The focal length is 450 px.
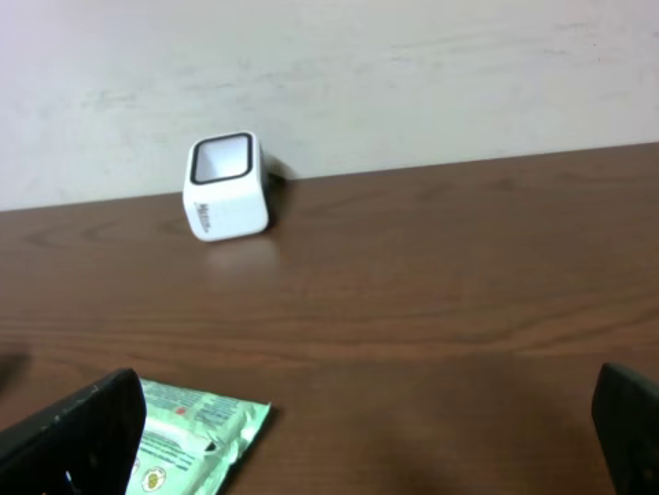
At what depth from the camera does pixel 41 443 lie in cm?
7.1

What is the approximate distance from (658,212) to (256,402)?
396mm

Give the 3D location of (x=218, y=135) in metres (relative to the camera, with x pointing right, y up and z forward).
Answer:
(-0.147, 0.151, 0.611)

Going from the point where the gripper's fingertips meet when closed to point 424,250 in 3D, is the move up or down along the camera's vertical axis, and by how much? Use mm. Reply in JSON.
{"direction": "up", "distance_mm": 31}

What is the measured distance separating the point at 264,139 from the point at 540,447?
0.491 metres

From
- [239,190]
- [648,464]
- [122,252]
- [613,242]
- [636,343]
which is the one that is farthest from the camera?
[122,252]

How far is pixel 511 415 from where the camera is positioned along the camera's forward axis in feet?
0.841

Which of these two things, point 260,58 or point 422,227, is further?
point 260,58

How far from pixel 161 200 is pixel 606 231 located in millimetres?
557

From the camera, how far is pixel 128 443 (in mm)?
90

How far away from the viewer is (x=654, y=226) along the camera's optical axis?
37.9 cm

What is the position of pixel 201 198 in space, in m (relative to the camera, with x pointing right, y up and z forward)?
(-0.136, 0.052, 0.487)

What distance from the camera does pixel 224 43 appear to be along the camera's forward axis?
21.53 inches

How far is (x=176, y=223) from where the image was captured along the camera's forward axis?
0.573 meters

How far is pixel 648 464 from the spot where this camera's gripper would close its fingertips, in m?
0.055

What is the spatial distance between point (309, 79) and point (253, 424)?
42.2 cm

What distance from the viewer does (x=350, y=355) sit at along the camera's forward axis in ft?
1.071

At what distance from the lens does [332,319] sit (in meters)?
0.363

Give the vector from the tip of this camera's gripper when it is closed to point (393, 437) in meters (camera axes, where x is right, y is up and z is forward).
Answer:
(0.031, -0.079, 0.168)

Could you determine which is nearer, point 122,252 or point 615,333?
point 615,333

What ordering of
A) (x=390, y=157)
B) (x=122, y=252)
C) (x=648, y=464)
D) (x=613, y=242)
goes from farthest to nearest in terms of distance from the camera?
1. (x=390, y=157)
2. (x=122, y=252)
3. (x=613, y=242)
4. (x=648, y=464)

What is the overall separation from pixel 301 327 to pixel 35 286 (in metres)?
0.333

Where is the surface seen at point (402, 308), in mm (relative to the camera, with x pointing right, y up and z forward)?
(60, -49, 356)

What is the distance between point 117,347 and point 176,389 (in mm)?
116

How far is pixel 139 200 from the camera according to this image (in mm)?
664

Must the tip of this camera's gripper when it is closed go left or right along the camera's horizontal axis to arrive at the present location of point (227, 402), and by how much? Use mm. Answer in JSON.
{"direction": "left", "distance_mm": 71}

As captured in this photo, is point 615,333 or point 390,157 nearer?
point 615,333
